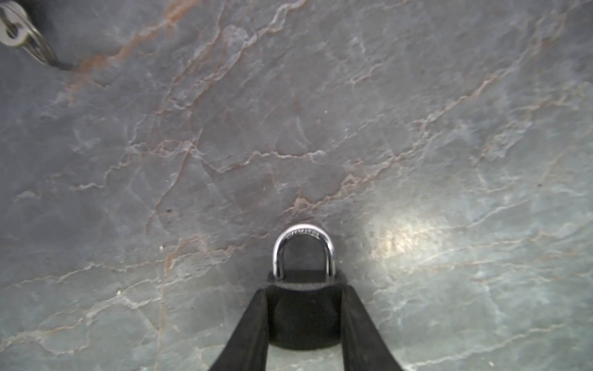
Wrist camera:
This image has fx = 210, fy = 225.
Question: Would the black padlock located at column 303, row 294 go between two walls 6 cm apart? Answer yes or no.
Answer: Yes.

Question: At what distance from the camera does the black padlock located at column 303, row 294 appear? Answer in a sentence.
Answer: Judging by eye, the black padlock located at column 303, row 294 is 8.4 cm from the camera.

